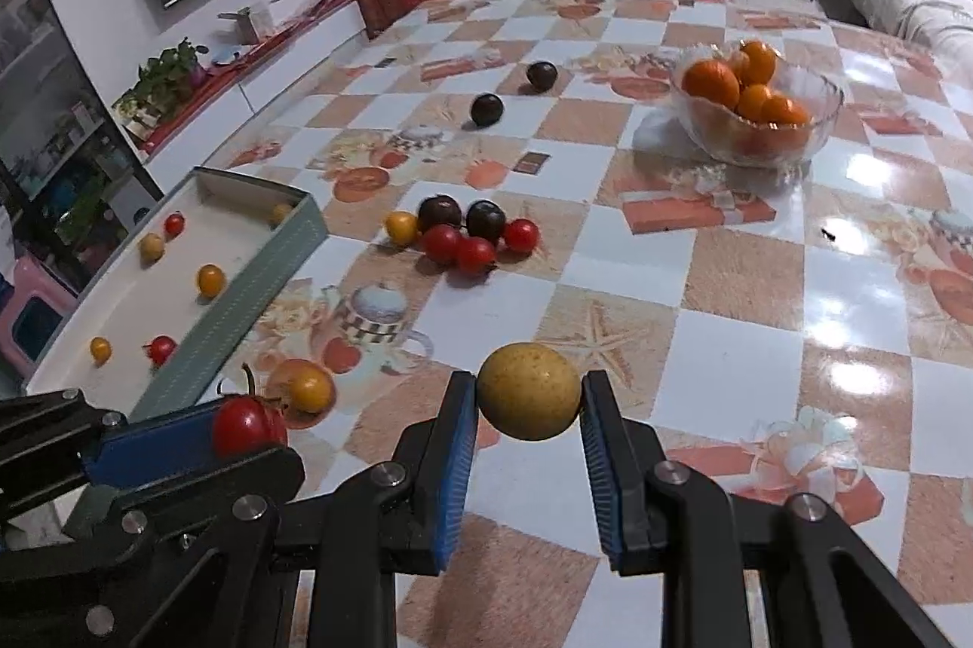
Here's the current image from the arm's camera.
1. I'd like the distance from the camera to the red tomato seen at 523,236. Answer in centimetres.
~25.7 centimetres.
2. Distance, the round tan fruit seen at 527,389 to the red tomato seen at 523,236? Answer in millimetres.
~156 millimetres.
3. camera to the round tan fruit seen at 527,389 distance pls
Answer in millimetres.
~108 millimetres.
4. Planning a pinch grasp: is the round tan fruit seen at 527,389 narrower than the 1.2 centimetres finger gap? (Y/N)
N.
